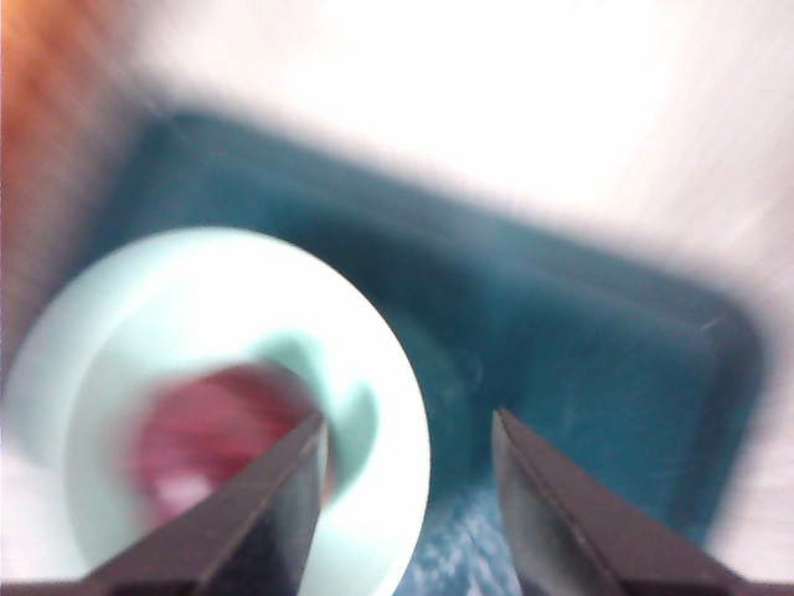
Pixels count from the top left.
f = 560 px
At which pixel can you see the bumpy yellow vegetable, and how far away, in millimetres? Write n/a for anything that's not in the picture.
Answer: n/a
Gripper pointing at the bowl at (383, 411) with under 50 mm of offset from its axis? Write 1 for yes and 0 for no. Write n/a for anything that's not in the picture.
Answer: 1
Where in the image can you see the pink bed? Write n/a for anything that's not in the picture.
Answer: n/a
